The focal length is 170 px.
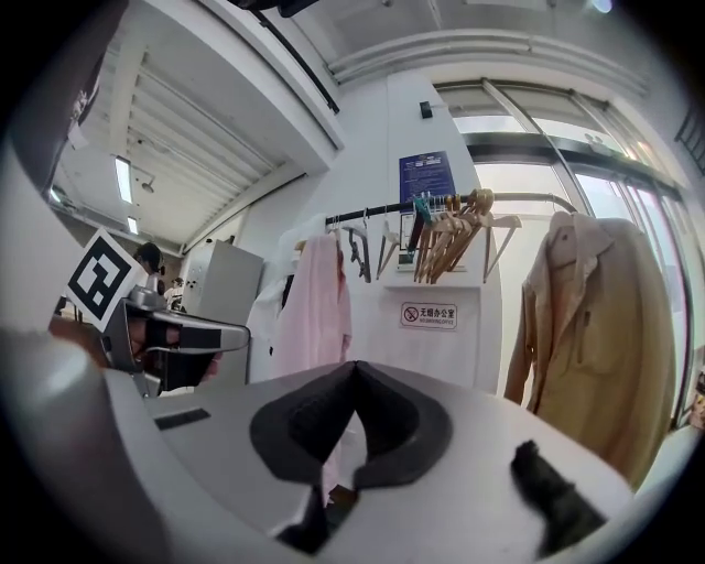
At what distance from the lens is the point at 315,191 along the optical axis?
1285 mm

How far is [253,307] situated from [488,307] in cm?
91.1

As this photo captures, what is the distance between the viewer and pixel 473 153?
1.058 m

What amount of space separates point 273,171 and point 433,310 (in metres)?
2.140

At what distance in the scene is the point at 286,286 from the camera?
0.621m

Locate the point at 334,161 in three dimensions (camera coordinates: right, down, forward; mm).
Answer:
(-174, -1074, 1297)

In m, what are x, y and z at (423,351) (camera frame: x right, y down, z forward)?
(0.302, 0.307, 0.658)

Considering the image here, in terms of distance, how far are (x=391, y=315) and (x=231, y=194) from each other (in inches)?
107.20

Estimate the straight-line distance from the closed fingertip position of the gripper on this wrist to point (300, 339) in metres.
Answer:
0.209

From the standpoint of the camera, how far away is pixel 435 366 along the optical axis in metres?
0.618

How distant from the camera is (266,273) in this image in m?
1.305

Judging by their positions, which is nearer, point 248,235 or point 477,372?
point 477,372

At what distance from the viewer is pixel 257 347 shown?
1.177 m

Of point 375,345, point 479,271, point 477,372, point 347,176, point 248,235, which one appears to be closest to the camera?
point 477,372

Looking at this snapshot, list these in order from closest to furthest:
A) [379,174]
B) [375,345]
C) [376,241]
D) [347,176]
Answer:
[375,345], [376,241], [379,174], [347,176]

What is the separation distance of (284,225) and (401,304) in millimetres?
1191

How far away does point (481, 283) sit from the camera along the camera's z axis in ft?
1.950

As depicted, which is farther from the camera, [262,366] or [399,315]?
[262,366]

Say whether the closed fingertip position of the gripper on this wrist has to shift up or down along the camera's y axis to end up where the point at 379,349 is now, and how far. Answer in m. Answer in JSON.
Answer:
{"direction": "down", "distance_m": 0.270}

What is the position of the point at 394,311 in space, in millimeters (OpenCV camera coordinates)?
(193, 141, 759)

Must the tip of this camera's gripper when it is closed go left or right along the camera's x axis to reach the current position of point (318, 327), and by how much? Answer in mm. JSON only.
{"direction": "left", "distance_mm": 66}

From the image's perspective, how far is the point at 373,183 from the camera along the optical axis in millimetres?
1005

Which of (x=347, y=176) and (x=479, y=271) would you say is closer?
(x=479, y=271)

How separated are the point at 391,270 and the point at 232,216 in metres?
2.601

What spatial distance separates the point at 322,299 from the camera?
1.216 ft

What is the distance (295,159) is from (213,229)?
2.463 m

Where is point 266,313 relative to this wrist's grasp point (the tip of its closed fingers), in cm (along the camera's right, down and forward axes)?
(-31.9, 6.7, 46.4)
